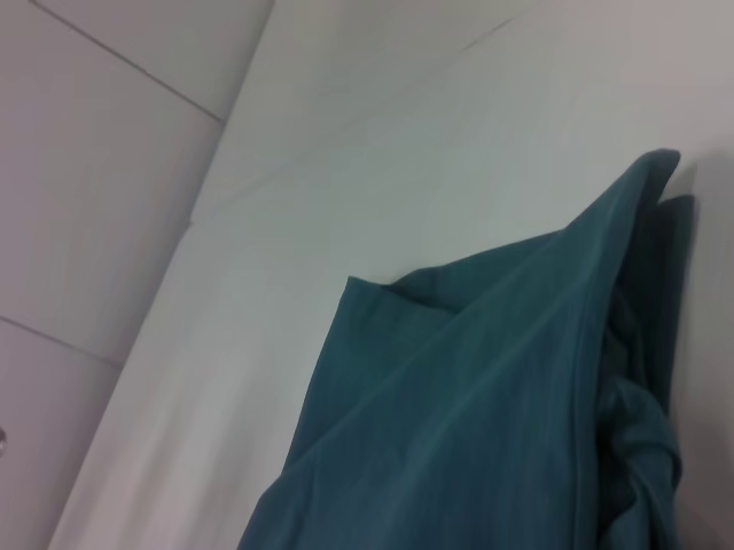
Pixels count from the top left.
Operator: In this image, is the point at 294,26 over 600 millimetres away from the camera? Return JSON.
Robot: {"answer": true}
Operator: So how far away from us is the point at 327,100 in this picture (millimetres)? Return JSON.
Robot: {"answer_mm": 742}
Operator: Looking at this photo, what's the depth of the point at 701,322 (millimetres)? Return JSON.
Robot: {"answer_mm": 272}
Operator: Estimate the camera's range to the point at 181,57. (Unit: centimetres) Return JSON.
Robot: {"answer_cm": 105}
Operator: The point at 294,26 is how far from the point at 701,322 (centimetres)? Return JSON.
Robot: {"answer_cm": 84}
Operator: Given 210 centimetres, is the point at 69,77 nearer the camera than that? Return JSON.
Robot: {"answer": true}
